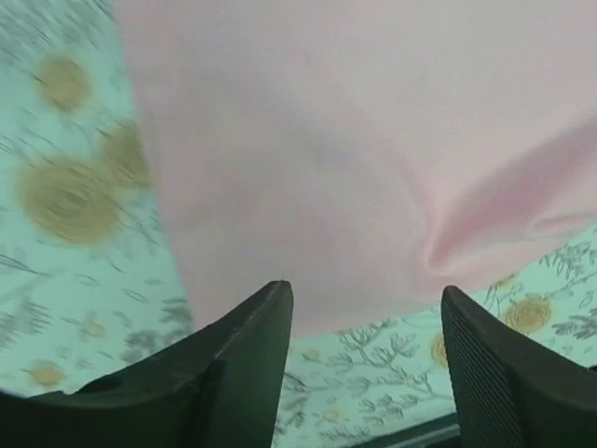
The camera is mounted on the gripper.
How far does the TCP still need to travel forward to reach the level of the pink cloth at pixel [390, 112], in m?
Roughly 0.096 m.
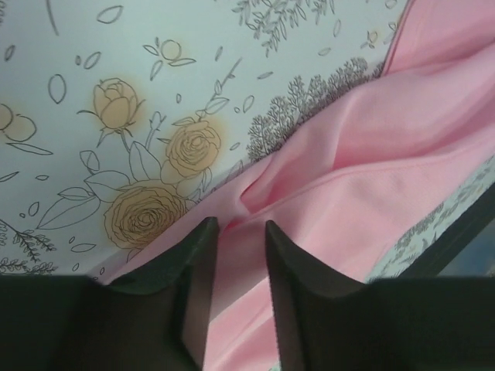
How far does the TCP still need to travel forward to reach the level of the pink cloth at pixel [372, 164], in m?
Roughly 0.028 m.
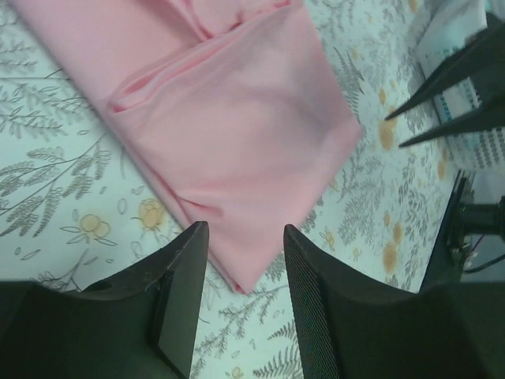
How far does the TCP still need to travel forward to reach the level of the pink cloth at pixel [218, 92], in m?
Roughly 0.134 m.
